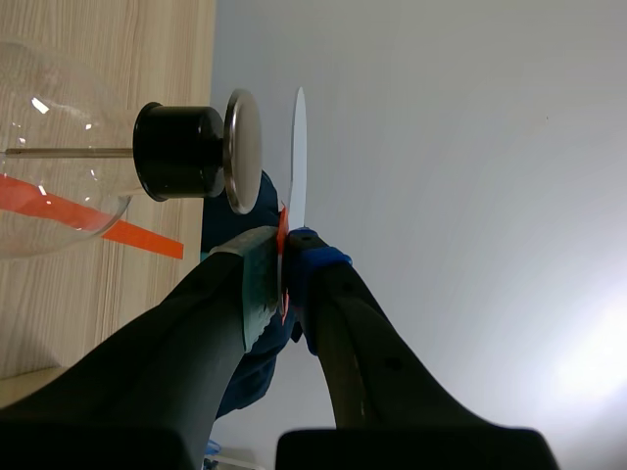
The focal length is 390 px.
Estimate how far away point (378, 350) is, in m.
0.067
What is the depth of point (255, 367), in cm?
59.7
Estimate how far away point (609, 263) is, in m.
1.140
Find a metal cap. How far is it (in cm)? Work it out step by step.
Position in the image: (242, 150)
Edge pixels: (242, 89), (242, 213)
Size in the image = 213 - 89 = 124 px
Physical size ≈ 4.8 cm
Distance = focal length * physical size / size in the image = 390 * 4.8 / 124 = 15.1 cm
